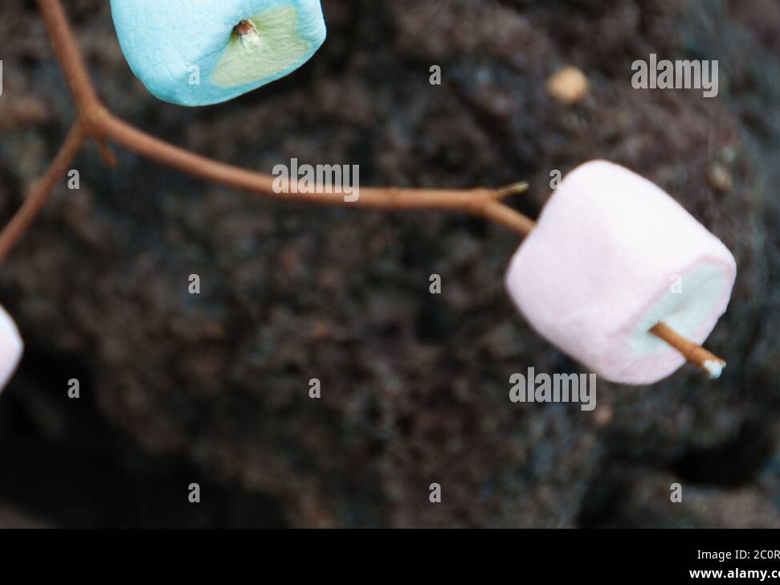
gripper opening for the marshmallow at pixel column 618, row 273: 0.024 m.
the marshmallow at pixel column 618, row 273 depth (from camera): 0.185 m.
